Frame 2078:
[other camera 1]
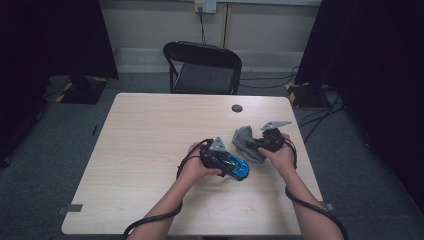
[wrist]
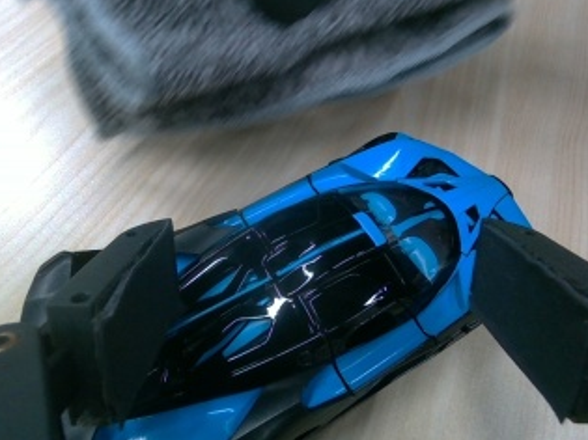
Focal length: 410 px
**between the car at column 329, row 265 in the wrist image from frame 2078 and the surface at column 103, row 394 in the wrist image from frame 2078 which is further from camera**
the car at column 329, row 265 in the wrist image from frame 2078

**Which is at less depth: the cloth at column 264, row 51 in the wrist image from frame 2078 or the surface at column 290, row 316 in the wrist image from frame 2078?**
the surface at column 290, row 316 in the wrist image from frame 2078

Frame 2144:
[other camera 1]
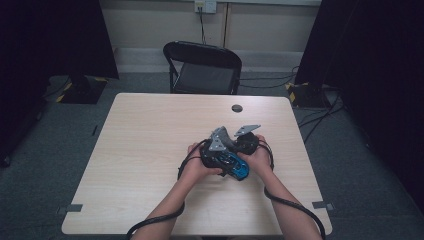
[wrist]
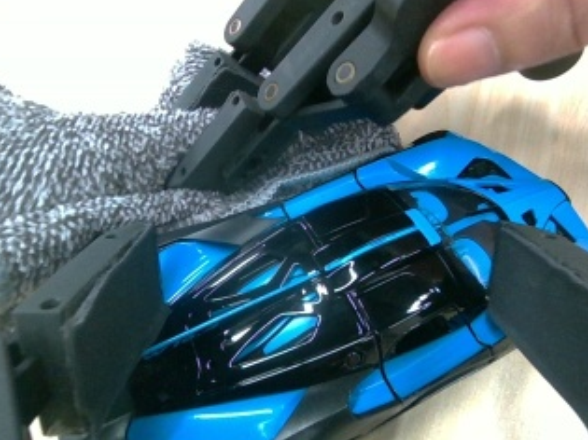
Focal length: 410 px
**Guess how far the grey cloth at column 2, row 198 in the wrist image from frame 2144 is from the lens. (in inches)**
3.8 in

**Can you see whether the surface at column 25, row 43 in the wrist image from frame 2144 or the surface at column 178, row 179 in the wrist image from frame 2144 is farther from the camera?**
the surface at column 25, row 43 in the wrist image from frame 2144

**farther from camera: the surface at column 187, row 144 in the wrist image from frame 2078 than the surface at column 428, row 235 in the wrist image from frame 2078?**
yep

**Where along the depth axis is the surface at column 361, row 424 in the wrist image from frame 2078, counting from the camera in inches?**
4.5 in

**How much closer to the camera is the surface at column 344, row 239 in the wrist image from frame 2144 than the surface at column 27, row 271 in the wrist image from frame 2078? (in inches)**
1.3 in

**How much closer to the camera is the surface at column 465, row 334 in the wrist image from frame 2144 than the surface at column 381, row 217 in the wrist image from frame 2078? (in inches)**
0.8 in

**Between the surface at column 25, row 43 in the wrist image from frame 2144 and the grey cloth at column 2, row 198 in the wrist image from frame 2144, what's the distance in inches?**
6.0 in

